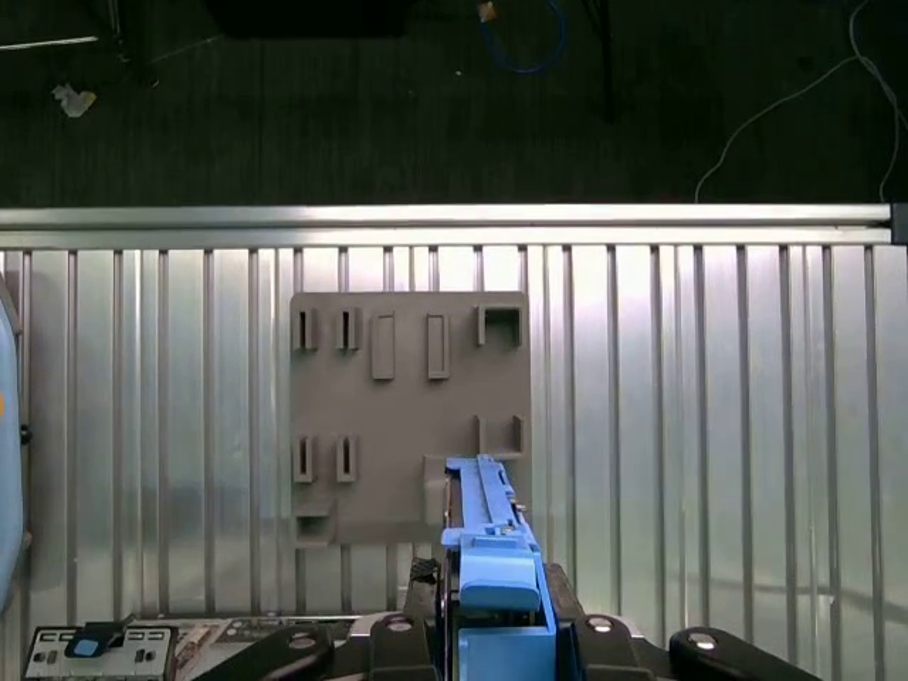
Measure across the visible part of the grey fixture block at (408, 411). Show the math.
Real size ≈ 21.5 cm
Edge pixels: (407, 292), (411, 541)
Size in the image = sqrt((411 - 407)^2 + (541 - 292)^2) = 249 px
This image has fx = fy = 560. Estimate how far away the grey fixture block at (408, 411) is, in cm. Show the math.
Distance = focal length * real size / size in the image = 560 * 21.5 / 249 = 48.4 cm
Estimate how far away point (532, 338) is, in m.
0.50
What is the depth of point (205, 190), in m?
1.31
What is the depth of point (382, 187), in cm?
131.9
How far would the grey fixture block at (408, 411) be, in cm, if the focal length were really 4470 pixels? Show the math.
Distance = focal length * real size / size in the image = 4470 * 21.5 / 249 = 386.0 cm
